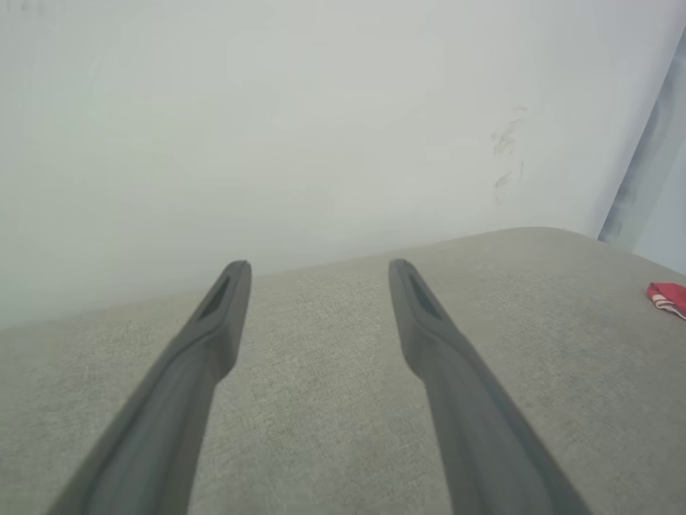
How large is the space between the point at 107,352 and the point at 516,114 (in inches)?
29.45

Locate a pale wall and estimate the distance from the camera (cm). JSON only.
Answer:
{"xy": [234, 106], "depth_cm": 43.8}

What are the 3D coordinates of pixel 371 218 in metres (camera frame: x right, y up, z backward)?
(0.051, 0.070, -0.621)

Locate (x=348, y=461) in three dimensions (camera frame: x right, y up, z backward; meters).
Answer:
(0.003, -0.109, -0.188)

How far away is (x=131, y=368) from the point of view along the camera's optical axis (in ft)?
0.773

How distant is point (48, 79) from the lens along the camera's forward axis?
1.120ft

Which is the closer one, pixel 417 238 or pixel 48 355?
pixel 48 355

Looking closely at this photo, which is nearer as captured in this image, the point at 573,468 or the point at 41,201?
the point at 573,468

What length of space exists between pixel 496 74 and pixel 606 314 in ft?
1.538

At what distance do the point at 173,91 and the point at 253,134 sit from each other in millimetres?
107

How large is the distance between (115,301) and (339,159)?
383 millimetres

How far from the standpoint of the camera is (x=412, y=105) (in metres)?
0.560

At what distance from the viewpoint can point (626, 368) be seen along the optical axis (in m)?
0.268

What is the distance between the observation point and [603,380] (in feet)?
0.834

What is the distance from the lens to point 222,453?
0.187m

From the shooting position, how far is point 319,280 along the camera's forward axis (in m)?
0.363

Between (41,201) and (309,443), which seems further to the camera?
(41,201)

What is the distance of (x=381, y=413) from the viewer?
0.216 metres
